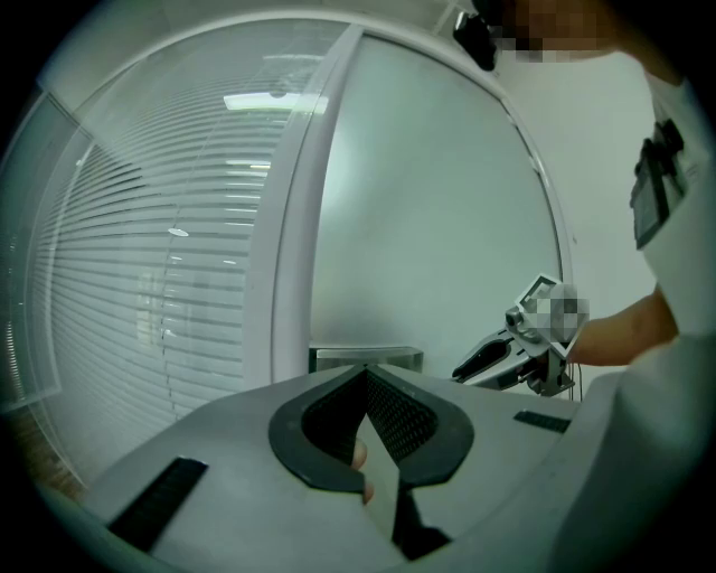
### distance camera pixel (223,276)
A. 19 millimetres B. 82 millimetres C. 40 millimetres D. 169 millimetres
D

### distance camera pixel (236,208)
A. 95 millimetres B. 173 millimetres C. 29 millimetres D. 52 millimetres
B

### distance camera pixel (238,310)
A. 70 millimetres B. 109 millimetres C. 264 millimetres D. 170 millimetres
D

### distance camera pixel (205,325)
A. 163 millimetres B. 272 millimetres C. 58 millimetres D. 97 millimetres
A

